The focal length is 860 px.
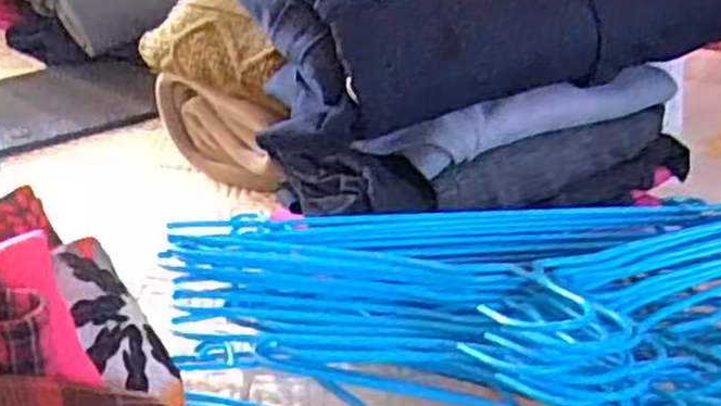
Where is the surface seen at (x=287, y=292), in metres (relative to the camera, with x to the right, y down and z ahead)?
(-0.048, 0.058, 0.555)

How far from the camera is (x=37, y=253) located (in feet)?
1.135

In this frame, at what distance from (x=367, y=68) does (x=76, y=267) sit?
0.739ft

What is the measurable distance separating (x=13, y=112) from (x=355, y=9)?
1.986 feet

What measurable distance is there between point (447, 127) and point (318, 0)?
0.124m

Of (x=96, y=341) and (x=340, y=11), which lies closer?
(x=96, y=341)

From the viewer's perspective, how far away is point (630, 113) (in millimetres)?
704

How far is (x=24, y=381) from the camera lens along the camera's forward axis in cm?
30.6

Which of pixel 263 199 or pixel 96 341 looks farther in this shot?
pixel 263 199

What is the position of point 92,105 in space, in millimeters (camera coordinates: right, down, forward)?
(-321, -116, 1026)

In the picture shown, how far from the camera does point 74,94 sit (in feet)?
3.450

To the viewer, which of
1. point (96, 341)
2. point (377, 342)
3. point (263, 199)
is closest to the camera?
point (96, 341)

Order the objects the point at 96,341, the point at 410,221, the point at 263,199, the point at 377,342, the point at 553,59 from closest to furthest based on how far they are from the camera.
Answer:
the point at 96,341 < the point at 377,342 < the point at 410,221 < the point at 553,59 < the point at 263,199

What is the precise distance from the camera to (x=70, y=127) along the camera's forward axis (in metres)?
0.971

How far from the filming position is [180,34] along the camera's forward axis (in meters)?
0.794

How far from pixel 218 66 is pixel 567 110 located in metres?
0.299

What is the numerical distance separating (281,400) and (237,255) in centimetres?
10.1

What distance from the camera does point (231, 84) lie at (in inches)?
29.49

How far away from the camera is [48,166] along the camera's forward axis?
862mm

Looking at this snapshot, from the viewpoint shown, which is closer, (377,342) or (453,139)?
(377,342)

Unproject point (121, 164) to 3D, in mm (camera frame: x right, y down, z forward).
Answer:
(-249, -40, 888)

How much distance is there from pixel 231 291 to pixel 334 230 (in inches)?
3.15

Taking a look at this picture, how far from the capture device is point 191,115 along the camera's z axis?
0.856 m
